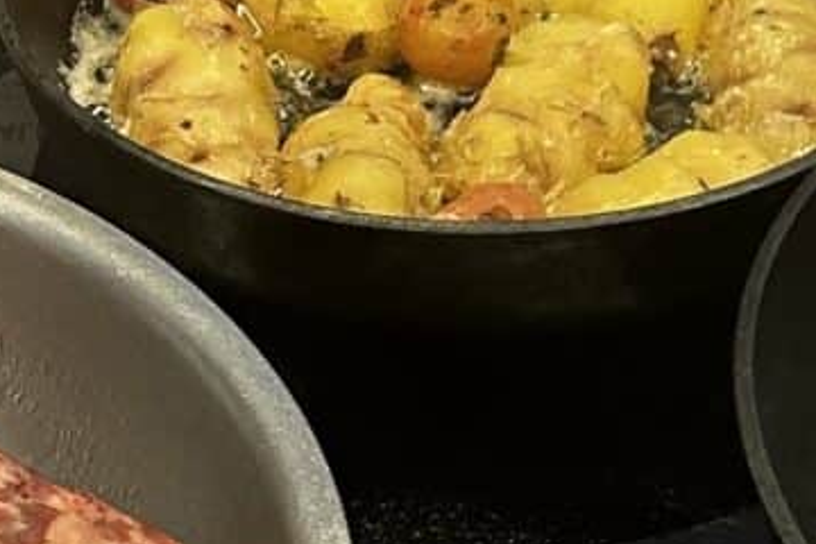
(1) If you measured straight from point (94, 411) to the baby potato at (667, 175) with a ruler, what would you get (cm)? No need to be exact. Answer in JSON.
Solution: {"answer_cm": 13}
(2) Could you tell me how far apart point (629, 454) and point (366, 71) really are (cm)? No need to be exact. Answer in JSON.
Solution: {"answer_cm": 11}
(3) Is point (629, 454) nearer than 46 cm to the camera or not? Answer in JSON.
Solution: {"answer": false}
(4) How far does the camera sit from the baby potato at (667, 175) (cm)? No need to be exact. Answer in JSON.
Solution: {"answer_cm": 94}
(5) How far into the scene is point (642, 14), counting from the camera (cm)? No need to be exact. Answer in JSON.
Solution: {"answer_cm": 100}
